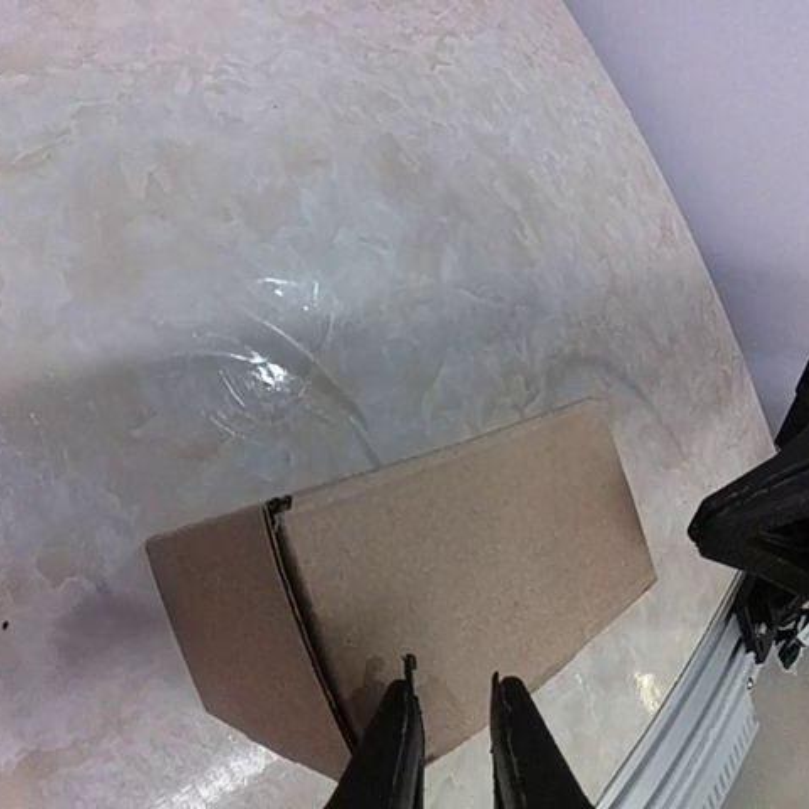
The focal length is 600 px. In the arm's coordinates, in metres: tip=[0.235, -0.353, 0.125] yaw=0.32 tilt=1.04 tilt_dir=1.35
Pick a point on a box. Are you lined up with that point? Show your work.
Box: at (482, 557)
Where the gripper would land if lowered vertically: (225, 661)
Error right in the picture ≈ 0.019 m
Error up in the picture ≈ 0.028 m
Picture right, in the arm's axes = (cos(yaw), sin(yaw)) = (cos(0.32), sin(0.32)) = (0.949, 0.315)
Picture up, in the arm's axes = (-sin(yaw), cos(yaw)) = (-0.315, 0.949)
Move = error right × picture right + error up × picture up = 0.019 × (0.949, 0.315) + 0.028 × (-0.315, 0.949) = (0.009, 0.033) m
Target = tip + move = (0.235, -0.353) + (0.009, 0.033) = (0.244, -0.320) m
Length of the move = √(0.009² + 0.033²) = 0.034 m
Lined up (within 0.02 m)? 0.034 ≥ 0.02, so no
